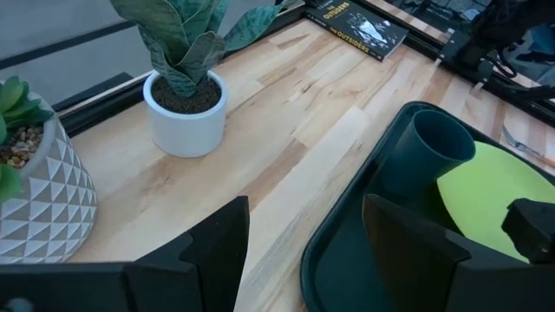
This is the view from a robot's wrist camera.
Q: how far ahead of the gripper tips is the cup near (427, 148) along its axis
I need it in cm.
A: 20.5
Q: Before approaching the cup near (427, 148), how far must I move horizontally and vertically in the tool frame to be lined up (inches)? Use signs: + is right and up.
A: 6.1, -1.6
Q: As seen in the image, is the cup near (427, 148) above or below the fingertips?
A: above
